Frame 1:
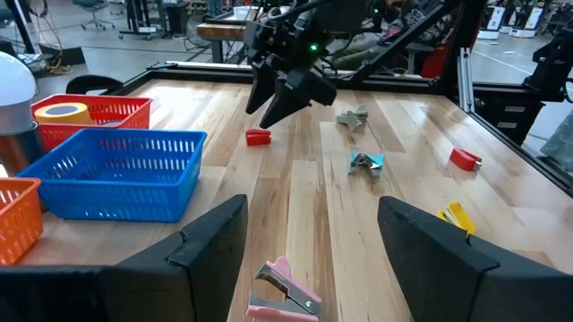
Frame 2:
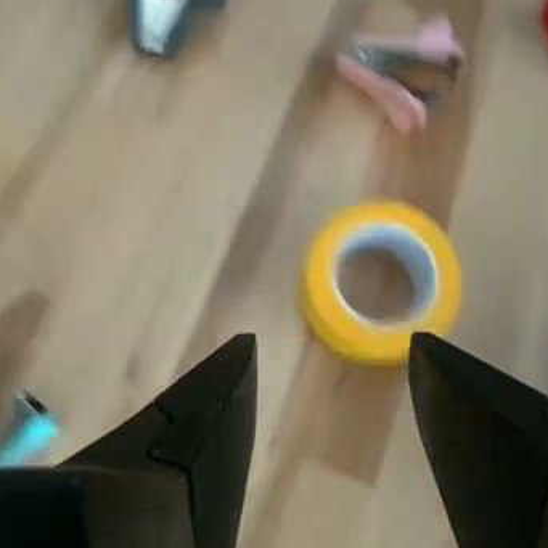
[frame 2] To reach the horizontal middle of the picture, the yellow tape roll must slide left.
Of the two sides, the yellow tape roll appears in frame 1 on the left.
